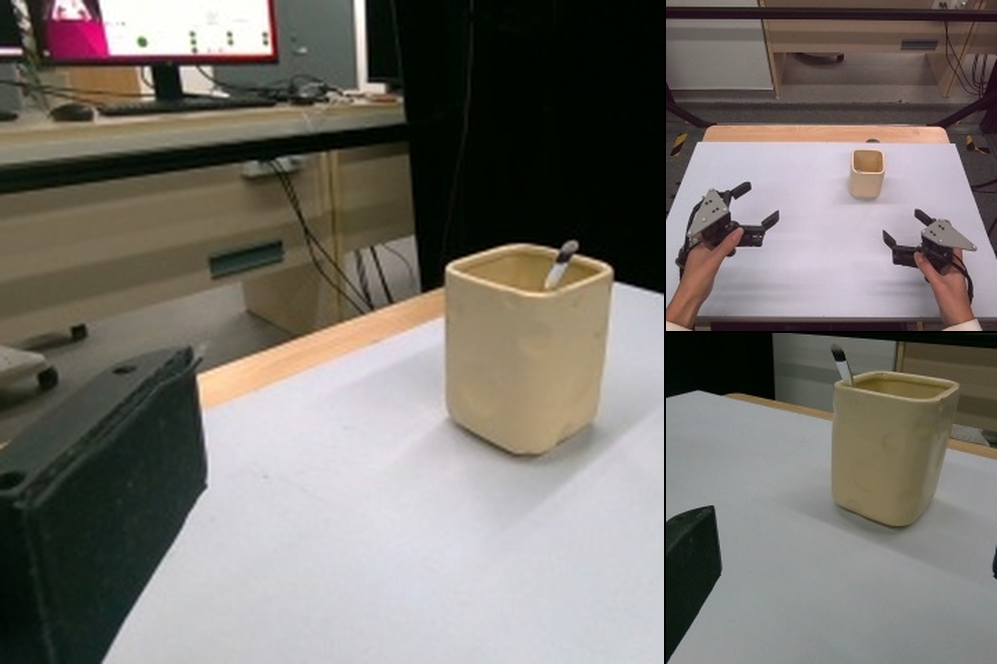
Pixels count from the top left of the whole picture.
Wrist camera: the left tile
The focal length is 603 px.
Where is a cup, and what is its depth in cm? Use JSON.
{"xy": [524, 347], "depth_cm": 33.0}
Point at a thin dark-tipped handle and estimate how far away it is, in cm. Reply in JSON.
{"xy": [560, 261], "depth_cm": 31.0}
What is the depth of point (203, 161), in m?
1.097
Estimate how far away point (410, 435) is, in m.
0.395
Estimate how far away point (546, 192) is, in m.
1.332
